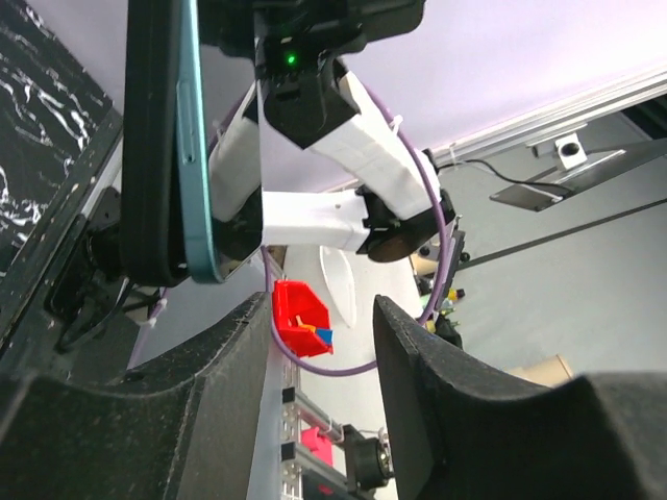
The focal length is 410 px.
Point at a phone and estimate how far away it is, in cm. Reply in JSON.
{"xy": [221, 174], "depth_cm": 10.8}
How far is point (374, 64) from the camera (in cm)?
61.1
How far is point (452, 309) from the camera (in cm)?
264.0
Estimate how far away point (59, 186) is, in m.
0.46
